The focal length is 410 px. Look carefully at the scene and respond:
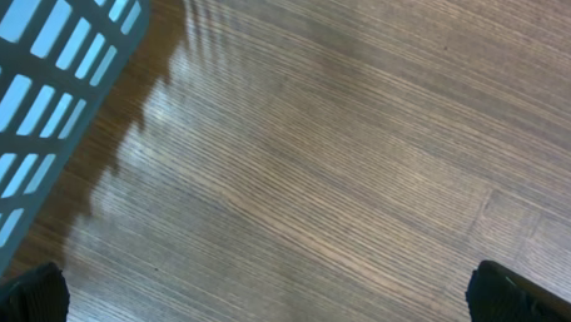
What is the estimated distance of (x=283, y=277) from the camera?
0.282m

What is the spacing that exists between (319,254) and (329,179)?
0.170ft

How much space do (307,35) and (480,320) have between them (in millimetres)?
237

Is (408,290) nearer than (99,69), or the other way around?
(99,69)

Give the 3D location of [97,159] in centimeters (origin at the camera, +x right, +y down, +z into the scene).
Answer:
(-13.4, -0.1, 28.3)

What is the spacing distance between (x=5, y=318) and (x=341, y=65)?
0.256m

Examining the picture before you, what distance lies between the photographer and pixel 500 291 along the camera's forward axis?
87 millimetres

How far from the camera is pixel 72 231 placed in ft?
0.918

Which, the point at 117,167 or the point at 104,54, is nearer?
the point at 104,54

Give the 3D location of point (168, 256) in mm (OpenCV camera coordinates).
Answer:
(-81, 65, 280)

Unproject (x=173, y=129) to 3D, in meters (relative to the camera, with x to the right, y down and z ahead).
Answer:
(-0.080, -0.022, 0.286)

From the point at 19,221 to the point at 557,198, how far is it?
0.355m

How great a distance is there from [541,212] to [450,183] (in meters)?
0.066

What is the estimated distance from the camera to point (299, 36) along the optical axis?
0.958ft

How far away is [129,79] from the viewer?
0.941ft

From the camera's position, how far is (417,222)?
286 millimetres

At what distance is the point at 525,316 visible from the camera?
0.078 m

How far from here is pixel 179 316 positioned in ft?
0.914

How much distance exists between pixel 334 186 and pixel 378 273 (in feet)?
0.218

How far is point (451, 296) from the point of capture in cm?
28.4
